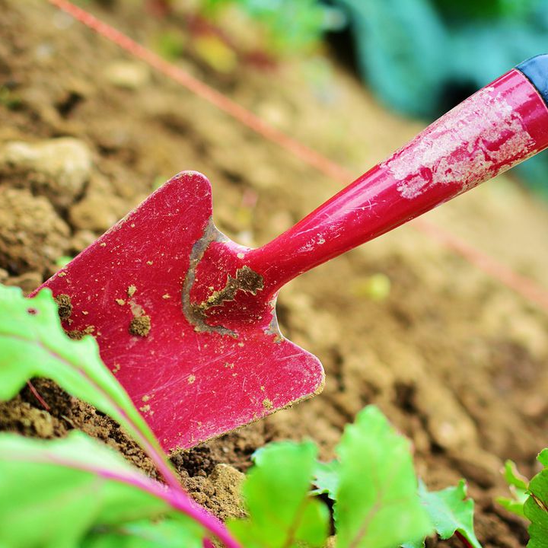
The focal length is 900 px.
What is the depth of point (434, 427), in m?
0.468
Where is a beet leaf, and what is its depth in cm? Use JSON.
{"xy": [14, 354], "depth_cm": 26.6}
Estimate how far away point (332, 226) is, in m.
0.334
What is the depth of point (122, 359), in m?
0.335
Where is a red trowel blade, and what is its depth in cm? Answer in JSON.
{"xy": [161, 327], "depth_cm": 34.4}
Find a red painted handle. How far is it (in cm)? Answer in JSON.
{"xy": [417, 176], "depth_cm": 32.1}
